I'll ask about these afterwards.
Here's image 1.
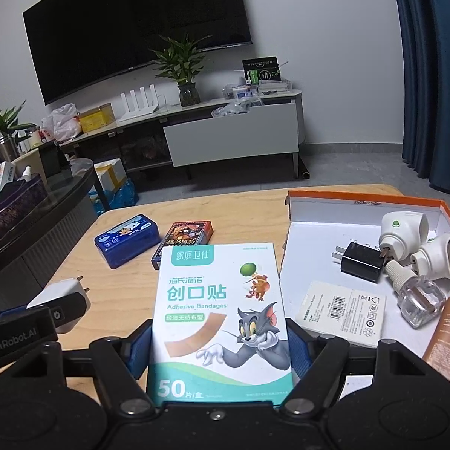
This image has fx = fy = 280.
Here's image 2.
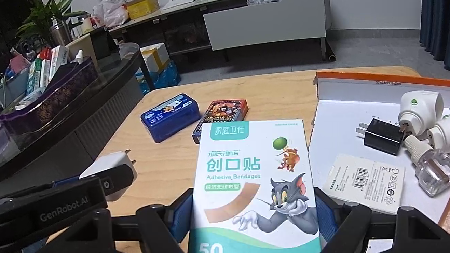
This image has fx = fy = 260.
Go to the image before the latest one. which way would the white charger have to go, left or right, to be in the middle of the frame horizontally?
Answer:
Left.
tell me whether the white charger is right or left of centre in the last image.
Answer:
Right.
